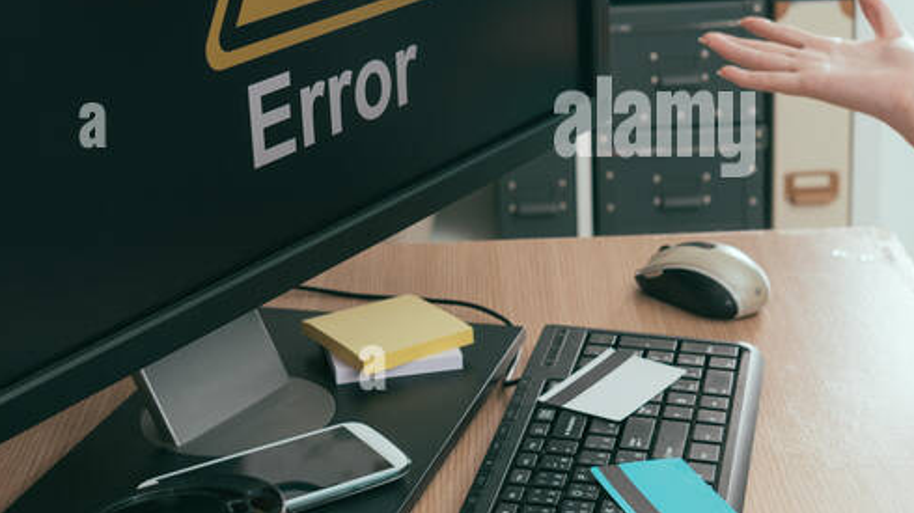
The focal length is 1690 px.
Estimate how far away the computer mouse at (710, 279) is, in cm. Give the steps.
Opposite edges: (646, 262), (769, 299)
Physical span parallel to the image plane ≈ 10.0 cm
Span in the image = √((769 - 646)² + (299 - 262)²) = 128 px
Distance = focal length × physical span / span in the image = 1690 × 10.0 / 128 = 132.0 cm
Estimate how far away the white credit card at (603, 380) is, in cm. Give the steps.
Opposite edges: (541, 399), (682, 369)
Physical span parallel to the image plane ≈ 9.8 cm
Span in the image = √((682 - 541)² + (399 - 369)²) = 144 px
Distance = focal length × physical span / span in the image = 1690 × 9.8 / 144 = 115.0 cm
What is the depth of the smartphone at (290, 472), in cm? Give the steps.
Opposite edges: (137, 489), (365, 423)
Physical span parallel to the image plane ≈ 14.2 cm
Span in the image = √((365 - 137)² + (489 - 423)²) = 237 px
Distance = focal length × physical span / span in the image = 1690 × 14.2 / 237 = 101.3 cm
